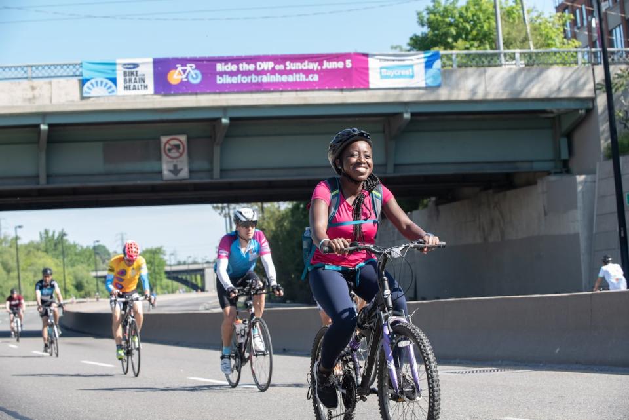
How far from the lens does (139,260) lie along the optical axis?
42.8ft

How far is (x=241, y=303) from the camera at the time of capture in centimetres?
5719

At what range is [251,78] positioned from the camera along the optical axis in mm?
25859

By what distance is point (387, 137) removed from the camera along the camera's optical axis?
27.4 m

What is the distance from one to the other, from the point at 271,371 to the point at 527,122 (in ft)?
65.7

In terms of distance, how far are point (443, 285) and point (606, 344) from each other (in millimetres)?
26445

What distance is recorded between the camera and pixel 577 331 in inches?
430

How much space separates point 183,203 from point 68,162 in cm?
999

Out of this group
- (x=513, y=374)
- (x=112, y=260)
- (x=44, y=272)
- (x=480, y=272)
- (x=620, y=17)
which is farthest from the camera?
(x=620, y=17)

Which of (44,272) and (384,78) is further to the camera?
(384,78)

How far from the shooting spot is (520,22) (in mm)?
57000

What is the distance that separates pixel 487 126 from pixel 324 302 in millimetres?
22718

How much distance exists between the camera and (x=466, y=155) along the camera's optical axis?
2741cm

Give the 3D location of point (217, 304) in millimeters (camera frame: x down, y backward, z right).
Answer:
(7070, -68312, -7242)

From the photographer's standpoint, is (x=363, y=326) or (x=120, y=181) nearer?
(x=363, y=326)

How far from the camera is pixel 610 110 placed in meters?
25.5

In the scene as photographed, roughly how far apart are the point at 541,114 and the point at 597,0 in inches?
153

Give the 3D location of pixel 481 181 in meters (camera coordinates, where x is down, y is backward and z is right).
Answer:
(-0.98, -31.00, 5.67)

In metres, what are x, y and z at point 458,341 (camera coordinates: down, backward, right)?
(1.88, -13.02, 2.06)

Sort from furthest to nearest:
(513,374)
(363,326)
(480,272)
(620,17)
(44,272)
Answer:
(620,17) → (480,272) → (44,272) → (513,374) → (363,326)

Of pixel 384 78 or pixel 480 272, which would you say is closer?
pixel 384 78

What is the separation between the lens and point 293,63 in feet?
85.0

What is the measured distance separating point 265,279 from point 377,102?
16727 millimetres
